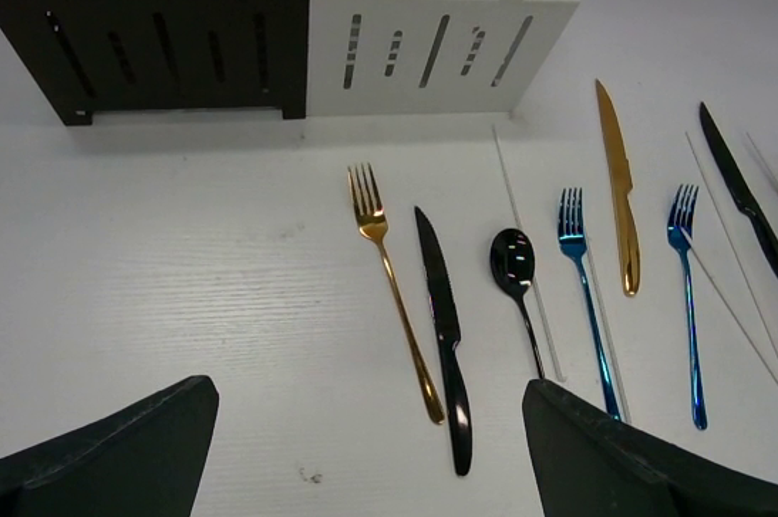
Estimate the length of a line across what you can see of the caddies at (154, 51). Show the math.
Physical size ≈ 18.6 cm
Opposite edges: (16, 51), (307, 51)
Size in pixels = 307 - 16 = 291 px
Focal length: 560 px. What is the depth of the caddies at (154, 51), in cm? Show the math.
Depth = focal length × physical size / size in pixels = 560 × 18.6 / 291 = 35.8 cm
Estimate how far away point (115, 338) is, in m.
0.395
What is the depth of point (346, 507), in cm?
39.1
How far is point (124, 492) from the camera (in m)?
0.101
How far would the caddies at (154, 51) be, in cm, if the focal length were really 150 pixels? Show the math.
Depth = focal length × physical size / size in pixels = 150 × 18.6 / 291 = 9.6 cm
